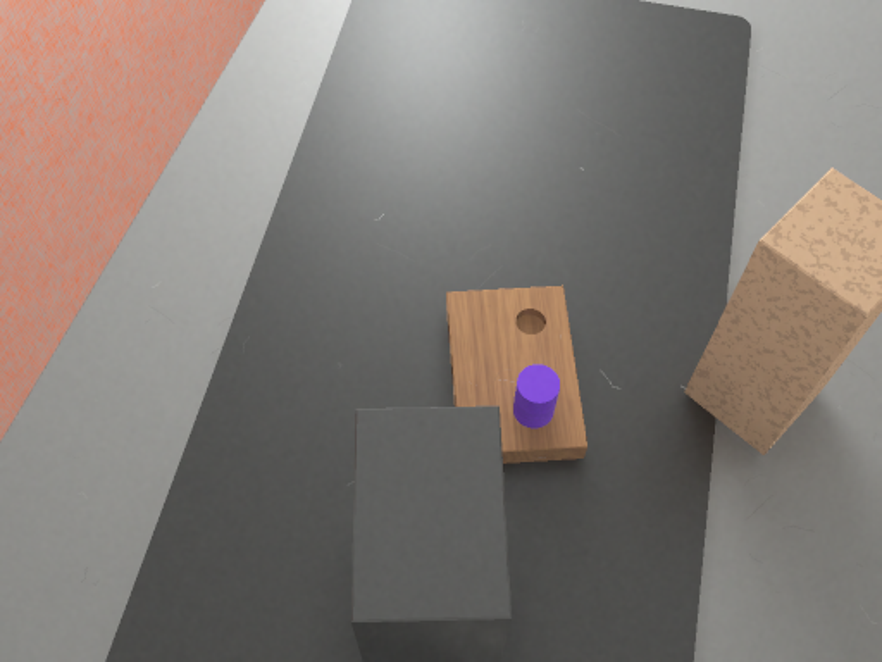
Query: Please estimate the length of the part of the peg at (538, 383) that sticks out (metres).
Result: 0.03
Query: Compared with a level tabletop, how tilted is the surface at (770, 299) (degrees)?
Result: 90
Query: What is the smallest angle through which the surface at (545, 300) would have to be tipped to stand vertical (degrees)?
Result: 89
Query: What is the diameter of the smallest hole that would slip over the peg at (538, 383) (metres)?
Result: 0.02
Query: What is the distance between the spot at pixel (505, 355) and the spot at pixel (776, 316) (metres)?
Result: 0.14
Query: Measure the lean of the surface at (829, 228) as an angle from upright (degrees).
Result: 90
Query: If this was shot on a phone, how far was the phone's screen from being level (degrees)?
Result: 30
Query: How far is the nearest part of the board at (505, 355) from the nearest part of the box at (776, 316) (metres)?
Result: 0.06
